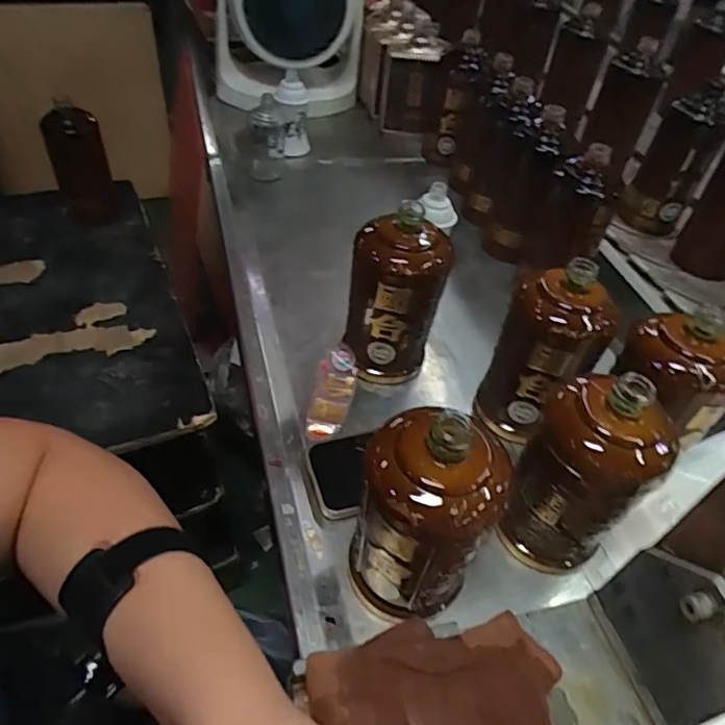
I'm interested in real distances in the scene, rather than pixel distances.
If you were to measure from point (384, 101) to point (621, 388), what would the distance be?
76.6 cm

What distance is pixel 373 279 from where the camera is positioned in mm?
541

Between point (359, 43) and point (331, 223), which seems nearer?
point (331, 223)

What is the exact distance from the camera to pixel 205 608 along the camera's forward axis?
280mm

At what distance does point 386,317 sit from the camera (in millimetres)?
543

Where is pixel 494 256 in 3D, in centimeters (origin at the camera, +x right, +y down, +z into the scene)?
(18.2, -14.6, 80.6)

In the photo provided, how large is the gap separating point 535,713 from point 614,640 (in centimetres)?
9.2

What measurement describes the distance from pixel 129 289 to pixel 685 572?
2.509ft

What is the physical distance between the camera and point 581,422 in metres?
0.409

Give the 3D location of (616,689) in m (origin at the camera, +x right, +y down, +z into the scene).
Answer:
(0.181, 0.233, 0.416)

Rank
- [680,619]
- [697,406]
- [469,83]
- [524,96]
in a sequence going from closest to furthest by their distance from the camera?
[680,619] < [697,406] < [524,96] < [469,83]

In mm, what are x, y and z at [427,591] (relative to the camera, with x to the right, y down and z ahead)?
(45, 158, 402)

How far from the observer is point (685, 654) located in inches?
14.64

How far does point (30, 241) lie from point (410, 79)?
0.646m

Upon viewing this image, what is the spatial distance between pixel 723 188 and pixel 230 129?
28.87 inches

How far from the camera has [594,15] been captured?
0.891 meters

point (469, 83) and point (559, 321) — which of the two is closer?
point (559, 321)

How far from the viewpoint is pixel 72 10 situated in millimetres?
1396

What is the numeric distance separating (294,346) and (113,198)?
49.4 cm

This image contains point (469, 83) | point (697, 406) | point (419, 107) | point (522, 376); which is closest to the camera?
point (697, 406)

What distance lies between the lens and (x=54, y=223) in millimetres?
925

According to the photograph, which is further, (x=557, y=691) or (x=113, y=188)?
(x=113, y=188)

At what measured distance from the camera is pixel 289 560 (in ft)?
1.469
